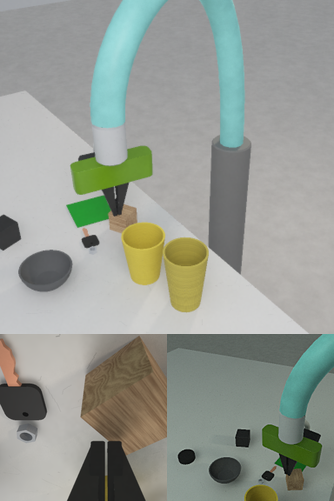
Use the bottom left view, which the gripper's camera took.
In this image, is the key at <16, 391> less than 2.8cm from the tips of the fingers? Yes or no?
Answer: no
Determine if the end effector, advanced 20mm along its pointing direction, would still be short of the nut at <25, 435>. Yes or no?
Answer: yes
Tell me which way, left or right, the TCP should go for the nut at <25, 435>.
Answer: Left.
